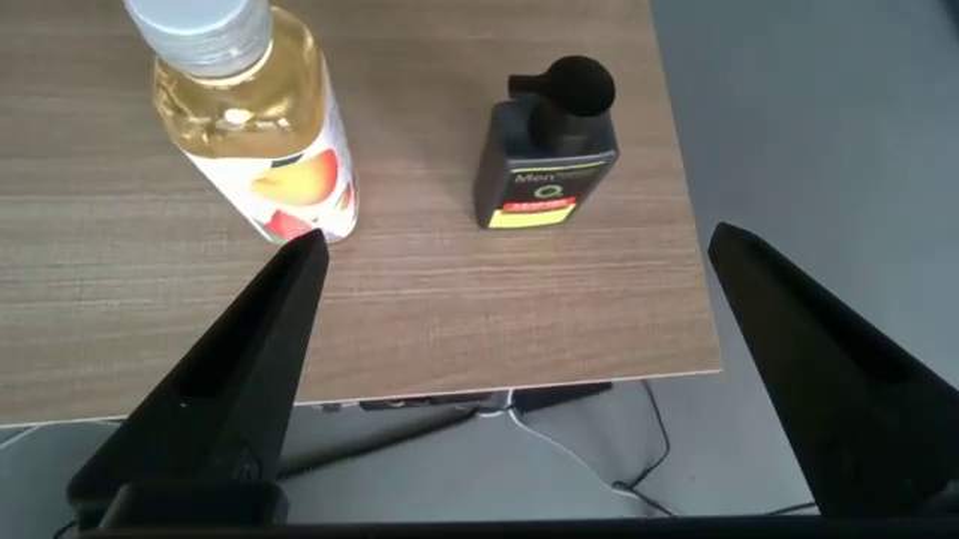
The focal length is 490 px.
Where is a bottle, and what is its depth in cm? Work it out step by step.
Pixel: (228, 105)
Endpoints: (171, 138), (331, 92)
Size in the image = sqrt((331 - 171)^2 + (138 - 92)^2) = 166 px
Actual size: about 6.7 cm
Depth = focal length * actual size / size in the image = 490 * 6.7 / 166 = 19.8 cm
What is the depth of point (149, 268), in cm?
30.2
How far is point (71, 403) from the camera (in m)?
0.28
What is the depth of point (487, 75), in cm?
36.7
